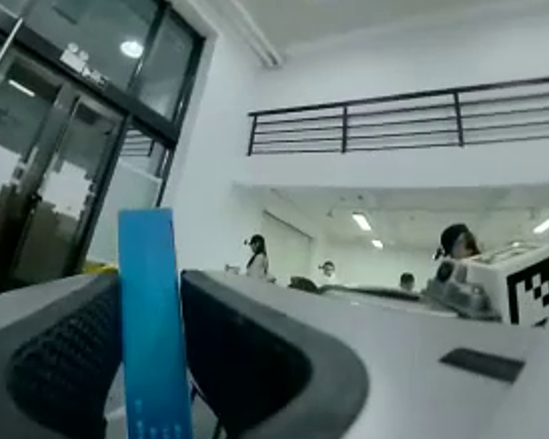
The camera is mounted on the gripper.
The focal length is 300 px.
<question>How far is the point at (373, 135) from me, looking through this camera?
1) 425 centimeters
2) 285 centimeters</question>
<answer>1) 425 centimeters</answer>
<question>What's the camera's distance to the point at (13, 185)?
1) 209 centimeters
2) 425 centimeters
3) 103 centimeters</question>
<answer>1) 209 centimeters</answer>
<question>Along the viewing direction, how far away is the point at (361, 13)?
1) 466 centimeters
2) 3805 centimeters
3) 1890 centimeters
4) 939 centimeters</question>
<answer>1) 466 centimeters</answer>
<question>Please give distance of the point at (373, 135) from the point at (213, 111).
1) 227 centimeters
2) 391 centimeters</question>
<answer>1) 227 centimeters</answer>
